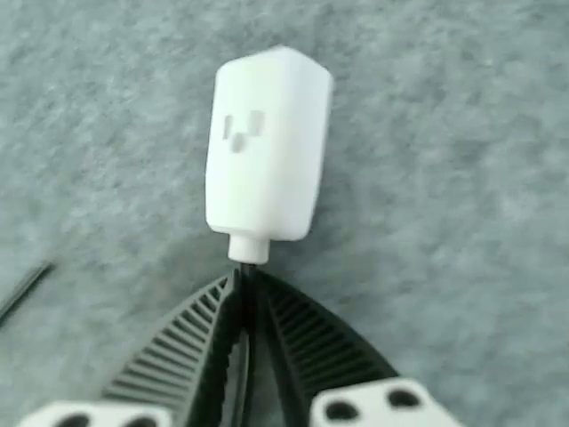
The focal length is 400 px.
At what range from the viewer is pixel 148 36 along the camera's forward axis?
5.78 inches

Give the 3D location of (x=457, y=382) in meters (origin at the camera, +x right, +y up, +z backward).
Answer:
(0.045, -0.043, -0.104)

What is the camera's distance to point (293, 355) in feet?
0.29

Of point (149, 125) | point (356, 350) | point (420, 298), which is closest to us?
point (356, 350)

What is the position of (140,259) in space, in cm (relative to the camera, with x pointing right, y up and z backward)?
(-4.5, -1.4, -12.8)

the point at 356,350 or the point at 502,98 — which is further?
the point at 502,98

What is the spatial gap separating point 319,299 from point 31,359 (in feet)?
0.31

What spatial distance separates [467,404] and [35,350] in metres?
0.13

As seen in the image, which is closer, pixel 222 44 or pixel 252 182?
pixel 252 182

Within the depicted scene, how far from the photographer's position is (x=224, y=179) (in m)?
0.10

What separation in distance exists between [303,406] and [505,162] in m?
0.09

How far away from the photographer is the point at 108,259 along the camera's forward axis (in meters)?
0.13

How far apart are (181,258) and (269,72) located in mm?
62

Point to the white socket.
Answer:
(265, 147)

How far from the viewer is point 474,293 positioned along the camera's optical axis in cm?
10.8

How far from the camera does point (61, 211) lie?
0.449 feet

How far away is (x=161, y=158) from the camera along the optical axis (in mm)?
134

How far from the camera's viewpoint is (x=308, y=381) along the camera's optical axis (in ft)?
0.27
